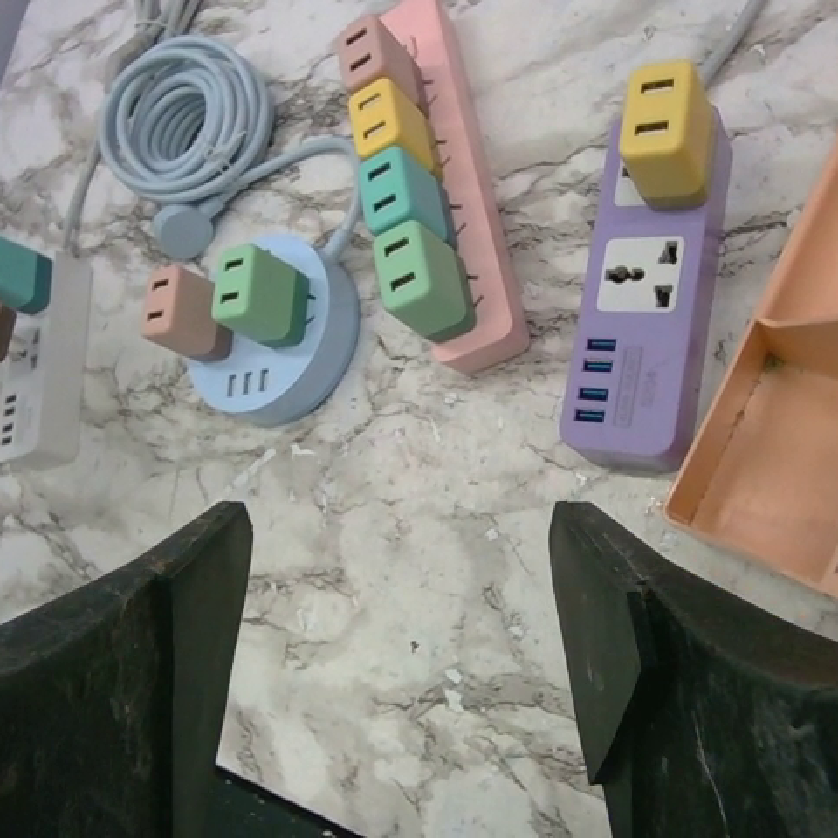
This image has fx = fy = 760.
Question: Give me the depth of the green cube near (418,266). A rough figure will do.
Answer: 33 cm

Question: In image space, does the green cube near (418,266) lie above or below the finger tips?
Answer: above

